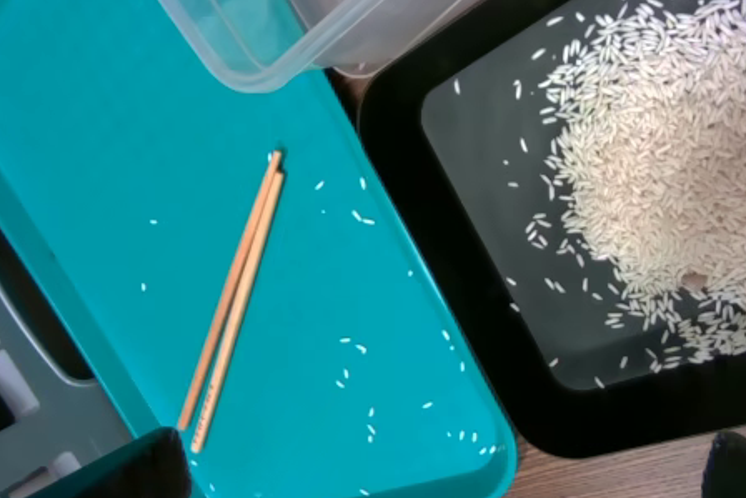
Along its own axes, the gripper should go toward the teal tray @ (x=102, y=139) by 21.8 centimeters to the left and 0.1 centimeters up.
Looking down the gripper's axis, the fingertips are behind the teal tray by 26.7 centimeters.
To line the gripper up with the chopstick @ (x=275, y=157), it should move 9.2 centimeters to the left and 0.1 centimeters up.
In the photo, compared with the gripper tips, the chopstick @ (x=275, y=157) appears higher.
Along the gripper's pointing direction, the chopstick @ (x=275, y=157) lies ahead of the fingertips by 21.6 centimeters.
